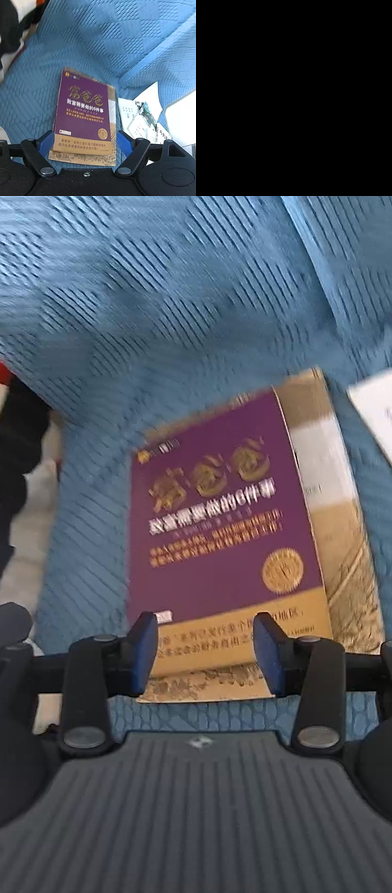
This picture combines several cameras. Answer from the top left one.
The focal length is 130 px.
Need depth of the larger tan book located at <112, 112> from the camera.
42.6 centimetres
How far into the scene is the blue quilted sofa seat located at <30, 88>, counting from the camera?
30.0 centimetres
From where this photo was taken, how far away is the purple book located at <83, 111>?
34.6 centimetres
What depth does the camera see the surface at <11, 142> at?
22.3 centimetres
Say which is more distant from the camera: the surface at <195, 82> or the surface at <149, 2>.
The surface at <195, 82>
What's the distance between the purple book located at <83, 111> and the blue quilted sofa seat located at <30, 88>?
15.0 centimetres
Can you measure the larger tan book located at <112, 112> to the surface at <149, 2>?
36.8 centimetres
